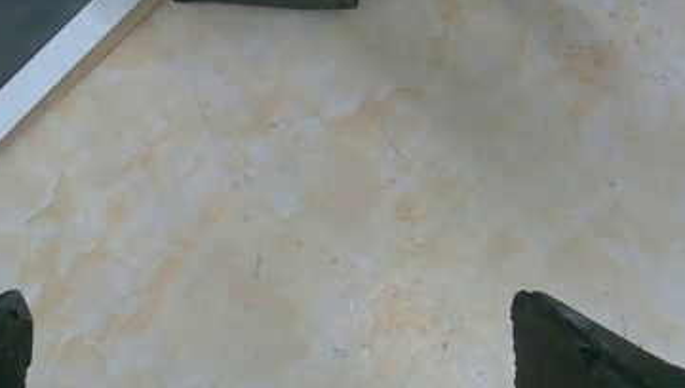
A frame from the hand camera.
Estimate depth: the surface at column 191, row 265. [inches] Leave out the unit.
13.9

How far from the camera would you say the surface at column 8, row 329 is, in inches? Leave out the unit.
5.1

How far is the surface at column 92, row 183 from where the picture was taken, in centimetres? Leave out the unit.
35.5

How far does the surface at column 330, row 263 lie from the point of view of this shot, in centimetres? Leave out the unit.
36.7

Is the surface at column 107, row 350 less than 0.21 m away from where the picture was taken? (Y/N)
N

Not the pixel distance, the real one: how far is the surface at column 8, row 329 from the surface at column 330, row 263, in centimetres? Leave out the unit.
24.2

